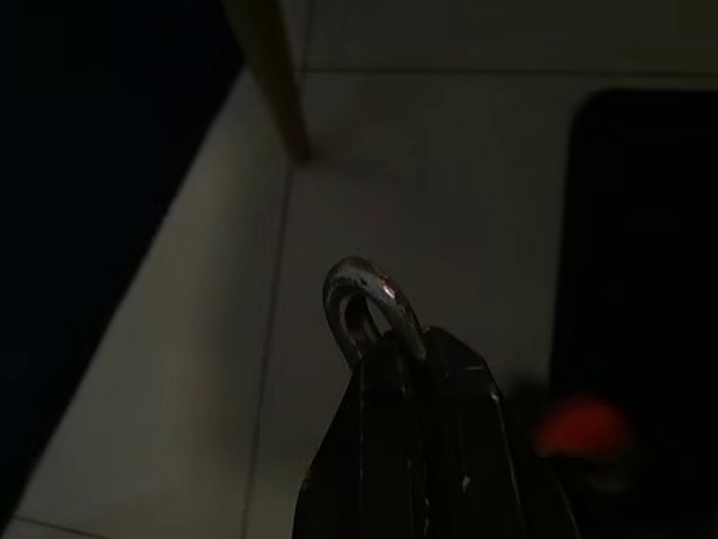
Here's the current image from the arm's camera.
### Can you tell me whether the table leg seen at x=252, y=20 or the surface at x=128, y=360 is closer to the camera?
the table leg seen at x=252, y=20

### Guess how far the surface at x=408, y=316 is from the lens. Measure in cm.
around 10.2 cm

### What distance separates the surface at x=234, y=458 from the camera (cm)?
around 69.6 cm

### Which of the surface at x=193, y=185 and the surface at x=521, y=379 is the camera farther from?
the surface at x=193, y=185

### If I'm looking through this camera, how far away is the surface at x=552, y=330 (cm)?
around 63.5 cm

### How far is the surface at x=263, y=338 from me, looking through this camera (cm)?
around 70.6 cm

